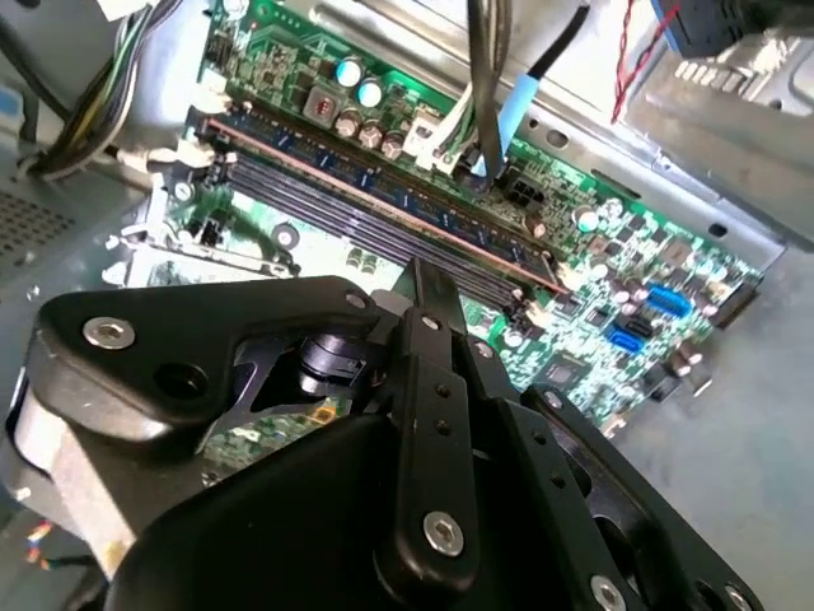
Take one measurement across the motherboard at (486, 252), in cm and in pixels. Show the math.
Real size: about 23.6 cm
Endpoints: (207, 110), (704, 363)
Size in the image = sqrt((704 - 207)^2 + (363 - 110)^2) = 558 px
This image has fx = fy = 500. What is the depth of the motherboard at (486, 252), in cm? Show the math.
Depth = focal length * real size / size in the image = 500 * 23.6 / 558 = 21.1 cm
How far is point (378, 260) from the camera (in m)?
0.220
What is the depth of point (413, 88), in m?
0.183
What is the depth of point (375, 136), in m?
0.179
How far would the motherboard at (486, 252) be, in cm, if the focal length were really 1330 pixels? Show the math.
Depth = focal length * real size / size in the image = 1330 * 23.6 / 558 = 56.3 cm
